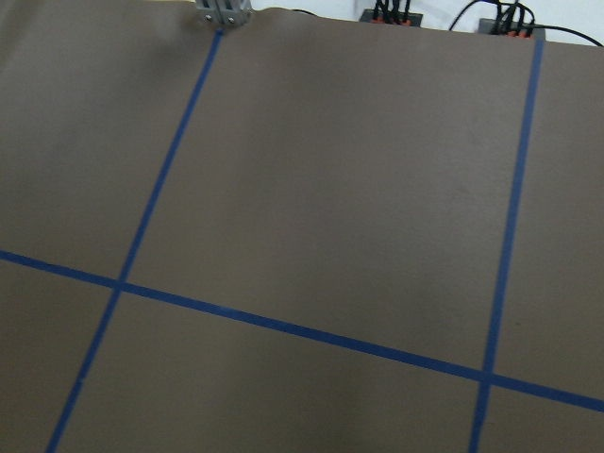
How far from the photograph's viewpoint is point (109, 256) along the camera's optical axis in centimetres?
46.0

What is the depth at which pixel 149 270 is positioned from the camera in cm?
45.2

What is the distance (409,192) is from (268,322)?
0.648ft

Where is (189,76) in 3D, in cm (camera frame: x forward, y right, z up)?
(51.7, -13.4, 17.6)

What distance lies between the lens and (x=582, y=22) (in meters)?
0.592

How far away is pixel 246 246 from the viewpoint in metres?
0.453

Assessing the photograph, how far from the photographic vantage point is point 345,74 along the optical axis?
50.4 cm

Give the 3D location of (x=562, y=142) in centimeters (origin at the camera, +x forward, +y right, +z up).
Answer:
(46.4, 27.7, 8.8)

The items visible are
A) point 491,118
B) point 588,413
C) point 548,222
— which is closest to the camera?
point 588,413

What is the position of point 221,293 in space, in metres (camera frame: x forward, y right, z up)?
(0.441, -0.082, -0.070)

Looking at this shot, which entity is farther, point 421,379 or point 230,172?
point 230,172

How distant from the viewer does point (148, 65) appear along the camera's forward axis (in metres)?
0.525

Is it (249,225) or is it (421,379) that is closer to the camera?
(421,379)

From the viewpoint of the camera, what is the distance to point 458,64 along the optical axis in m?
0.499

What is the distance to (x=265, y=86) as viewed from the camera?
507 mm

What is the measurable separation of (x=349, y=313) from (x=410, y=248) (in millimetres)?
90

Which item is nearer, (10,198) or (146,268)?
(146,268)

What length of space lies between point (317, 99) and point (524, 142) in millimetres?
229

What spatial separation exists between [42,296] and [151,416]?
170mm

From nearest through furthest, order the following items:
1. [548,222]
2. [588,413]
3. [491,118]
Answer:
1. [588,413]
2. [548,222]
3. [491,118]

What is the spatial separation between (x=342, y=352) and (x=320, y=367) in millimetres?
25

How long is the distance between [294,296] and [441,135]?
0.236 meters

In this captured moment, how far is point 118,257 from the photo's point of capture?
0.459 metres
